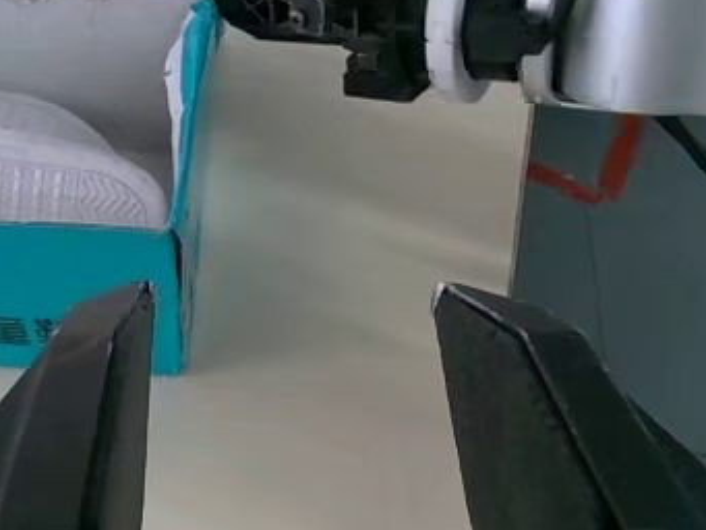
[INFO] pixel (x=19, y=330) observed depth: 27.1 cm
[INFO] true distance pixel (x=42, y=247) to pixel (x=326, y=228): 15.0 cm
[INFO] pixel (x=94, y=458)/pixel (x=25, y=156) farther from lens: pixel (x=25, y=156)
[INFO] est. distance pixel (x=25, y=156) to pixel (x=94, y=458): 24.0 cm
[INFO] far object pixel (x=42, y=247) vs pixel (x=185, y=338): pixel (x=185, y=338)
